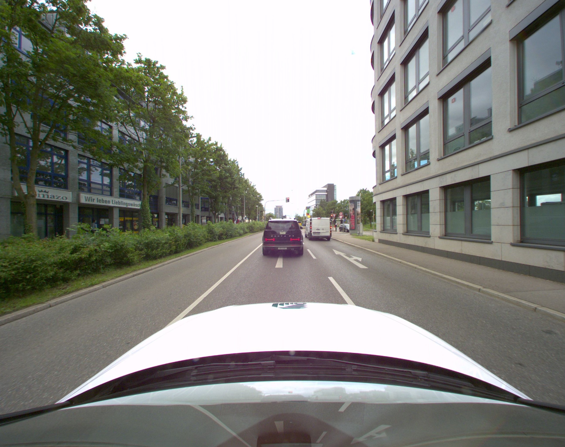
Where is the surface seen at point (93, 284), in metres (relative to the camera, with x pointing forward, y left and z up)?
(5.45, 4.97, -1.57)

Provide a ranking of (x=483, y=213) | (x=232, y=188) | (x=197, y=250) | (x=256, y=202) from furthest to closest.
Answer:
(x=256, y=202) > (x=232, y=188) > (x=197, y=250) > (x=483, y=213)

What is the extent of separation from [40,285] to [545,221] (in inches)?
471

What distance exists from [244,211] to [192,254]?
44562 millimetres

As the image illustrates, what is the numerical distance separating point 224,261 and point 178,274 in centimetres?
210

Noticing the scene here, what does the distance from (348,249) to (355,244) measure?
1784mm

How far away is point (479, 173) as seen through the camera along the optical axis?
22.1 ft

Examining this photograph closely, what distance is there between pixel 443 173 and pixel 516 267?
4.05 meters

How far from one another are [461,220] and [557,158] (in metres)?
3.19

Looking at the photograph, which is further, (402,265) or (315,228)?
(315,228)

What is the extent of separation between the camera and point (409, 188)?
10.5 meters

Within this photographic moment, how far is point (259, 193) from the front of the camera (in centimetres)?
7383

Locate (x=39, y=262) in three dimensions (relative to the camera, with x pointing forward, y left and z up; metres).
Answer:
(4.61, 5.39, -0.87)

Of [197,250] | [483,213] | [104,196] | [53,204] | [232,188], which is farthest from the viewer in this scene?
[232,188]

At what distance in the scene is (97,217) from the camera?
2007 cm

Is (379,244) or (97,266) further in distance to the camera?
(379,244)

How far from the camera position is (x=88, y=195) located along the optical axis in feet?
53.3

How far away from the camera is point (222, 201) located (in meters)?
34.9

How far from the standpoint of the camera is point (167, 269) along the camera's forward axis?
298 inches

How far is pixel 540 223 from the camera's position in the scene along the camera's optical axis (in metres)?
5.31

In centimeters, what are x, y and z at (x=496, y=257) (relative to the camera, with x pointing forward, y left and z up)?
(624, -620, -104)

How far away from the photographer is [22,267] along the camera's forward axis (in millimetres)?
4271

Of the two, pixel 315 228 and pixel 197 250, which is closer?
pixel 197 250
